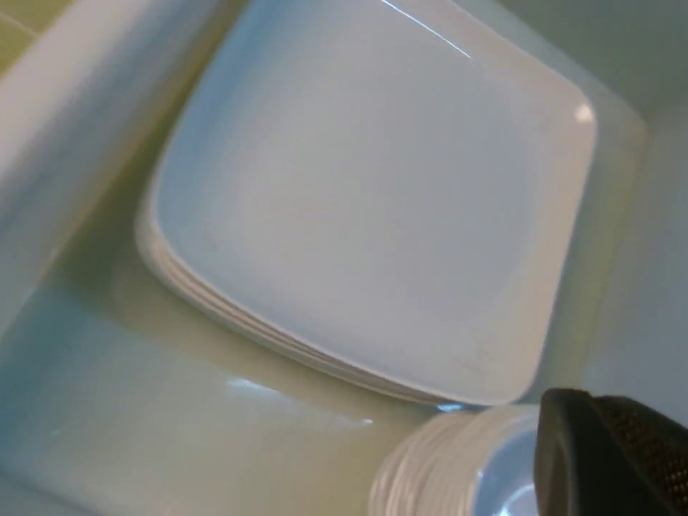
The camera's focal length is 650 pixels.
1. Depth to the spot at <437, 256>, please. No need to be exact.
approximately 0.38 meters
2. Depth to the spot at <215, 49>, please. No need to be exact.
approximately 0.35 meters
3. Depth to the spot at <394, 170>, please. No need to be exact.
approximately 0.38 meters
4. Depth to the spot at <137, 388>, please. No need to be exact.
approximately 0.33 meters
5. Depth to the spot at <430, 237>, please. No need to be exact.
approximately 0.38 meters
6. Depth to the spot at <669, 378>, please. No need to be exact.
approximately 0.38 meters
